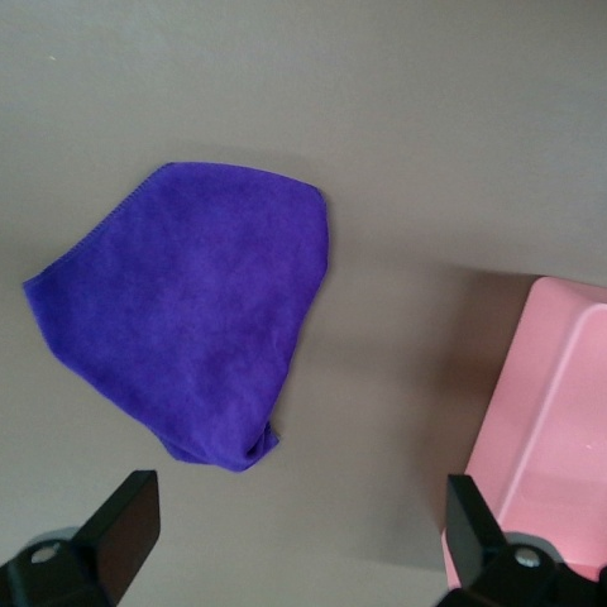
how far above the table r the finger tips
The tips are 10.3in up.
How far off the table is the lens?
The camera is at 15.6in.
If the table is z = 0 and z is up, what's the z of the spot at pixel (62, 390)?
It's 0.0in up.
